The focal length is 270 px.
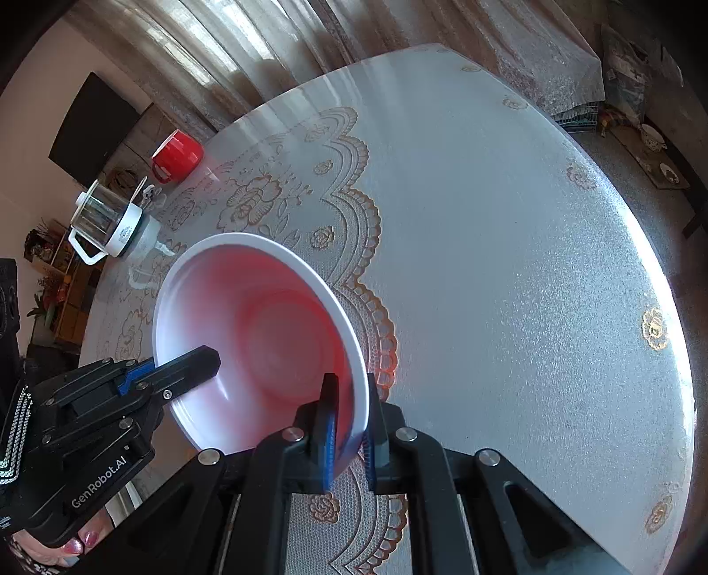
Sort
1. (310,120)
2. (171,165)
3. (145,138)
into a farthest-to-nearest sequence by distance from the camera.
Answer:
(145,138), (171,165), (310,120)

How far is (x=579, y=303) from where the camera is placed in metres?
0.108

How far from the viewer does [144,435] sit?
75mm

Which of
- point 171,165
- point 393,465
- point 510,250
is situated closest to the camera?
point 393,465

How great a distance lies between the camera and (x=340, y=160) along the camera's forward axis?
0.226 meters

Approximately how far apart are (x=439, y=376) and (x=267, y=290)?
0.096 m

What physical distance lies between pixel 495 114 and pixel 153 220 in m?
0.571

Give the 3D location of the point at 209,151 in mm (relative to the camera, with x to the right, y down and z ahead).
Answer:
(-274, -312, 423)

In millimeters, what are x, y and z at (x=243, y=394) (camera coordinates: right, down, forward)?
(-57, 48, 138)

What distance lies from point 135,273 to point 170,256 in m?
0.138

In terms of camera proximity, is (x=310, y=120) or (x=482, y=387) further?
(x=310, y=120)

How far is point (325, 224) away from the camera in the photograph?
201 millimetres

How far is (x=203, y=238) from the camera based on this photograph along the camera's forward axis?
27.9 centimetres

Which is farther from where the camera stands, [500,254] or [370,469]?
[500,254]

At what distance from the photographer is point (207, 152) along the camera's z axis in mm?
426

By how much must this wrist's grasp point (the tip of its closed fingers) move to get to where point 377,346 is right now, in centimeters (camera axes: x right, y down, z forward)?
(1.5, -1.6, 2.0)

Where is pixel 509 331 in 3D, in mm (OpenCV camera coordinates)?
(83, 12, 122)

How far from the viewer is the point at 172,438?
19.1 centimetres

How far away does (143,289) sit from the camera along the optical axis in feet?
1.040

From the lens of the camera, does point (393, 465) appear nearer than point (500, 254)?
Yes

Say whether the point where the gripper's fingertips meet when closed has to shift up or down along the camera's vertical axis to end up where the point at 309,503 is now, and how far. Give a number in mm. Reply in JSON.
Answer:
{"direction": "down", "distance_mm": 77}

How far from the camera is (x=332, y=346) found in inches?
5.11

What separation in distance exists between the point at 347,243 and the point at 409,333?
7.8cm

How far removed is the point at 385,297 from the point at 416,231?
0.049m

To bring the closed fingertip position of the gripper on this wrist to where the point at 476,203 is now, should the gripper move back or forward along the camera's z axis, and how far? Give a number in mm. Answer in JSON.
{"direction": "forward", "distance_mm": 26}

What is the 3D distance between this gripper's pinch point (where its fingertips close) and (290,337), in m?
0.038

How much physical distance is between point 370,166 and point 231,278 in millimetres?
157
